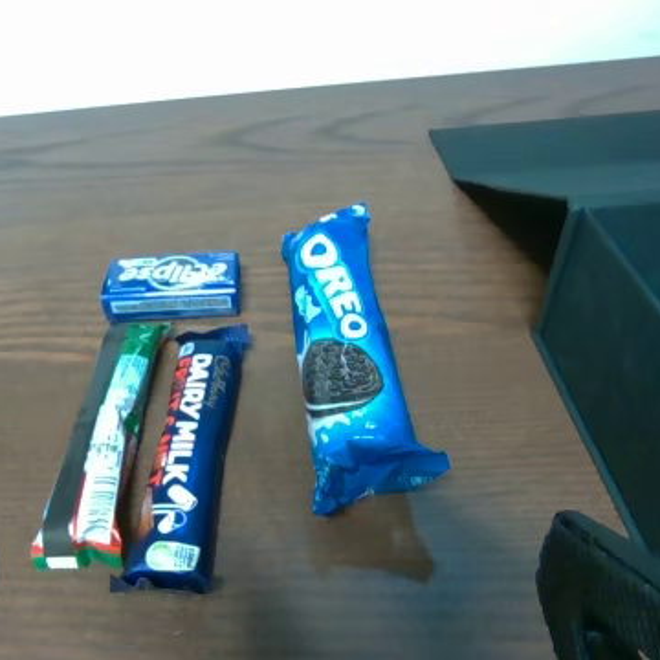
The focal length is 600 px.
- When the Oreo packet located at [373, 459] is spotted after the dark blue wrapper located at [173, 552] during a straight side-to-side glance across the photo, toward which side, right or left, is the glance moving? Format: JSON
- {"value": "right"}
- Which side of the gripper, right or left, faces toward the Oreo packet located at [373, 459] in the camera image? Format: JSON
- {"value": "right"}
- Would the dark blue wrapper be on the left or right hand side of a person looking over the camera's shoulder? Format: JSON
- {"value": "left"}
